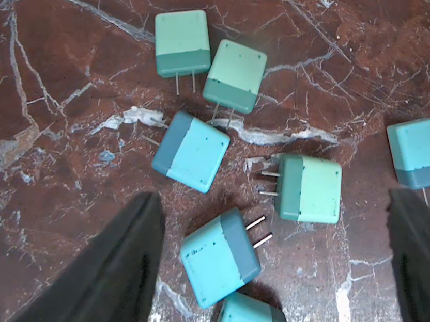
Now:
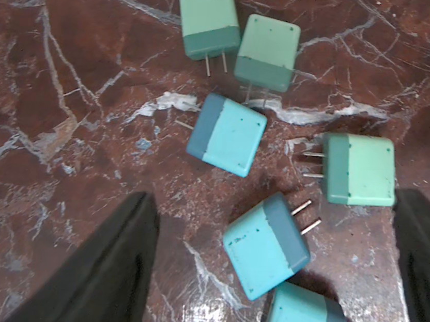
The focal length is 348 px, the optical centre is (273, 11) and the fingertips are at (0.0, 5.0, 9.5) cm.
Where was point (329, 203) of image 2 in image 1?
[281, 219]
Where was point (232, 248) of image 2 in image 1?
[188, 260]
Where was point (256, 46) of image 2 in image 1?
[225, 70]
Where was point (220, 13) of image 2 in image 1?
[194, 36]
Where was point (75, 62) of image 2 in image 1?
[41, 70]
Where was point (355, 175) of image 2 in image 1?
[306, 195]
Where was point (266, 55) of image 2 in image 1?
[235, 79]
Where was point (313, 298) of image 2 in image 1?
[260, 306]
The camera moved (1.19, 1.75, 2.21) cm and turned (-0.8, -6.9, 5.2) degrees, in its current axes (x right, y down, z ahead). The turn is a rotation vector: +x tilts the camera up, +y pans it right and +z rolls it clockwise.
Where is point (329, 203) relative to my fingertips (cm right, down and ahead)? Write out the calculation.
In image 1: (281, 219)
Lens distortion: small, but non-square pixels can throw off triangulation
Depth ≈ 25.2 cm
Right of the camera ≈ 4.1 cm
Down from the camera ≈ 13.0 cm
From the fingertips = (right, down, depth) - fingertips = (4.1, 13.0, 25.2) - (0.0, 5.0, 9.5) = (4.1, 8.0, 15.7) cm
Between the fingers? no
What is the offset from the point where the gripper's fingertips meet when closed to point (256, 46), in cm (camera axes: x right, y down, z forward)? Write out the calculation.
In image 1: (225, 70)
Lens distortion: small, but non-square pixels can throw off triangulation
Depth ≈ 25.2 cm
Right of the camera ≈ -1.3 cm
Down from the camera ≈ 2.4 cm
From the fingertips = (right, down, depth) - fingertips = (-1.3, 2.4, 25.2) - (0.0, 5.0, 9.5) = (-1.3, -2.6, 15.7) cm
Between the fingers? no
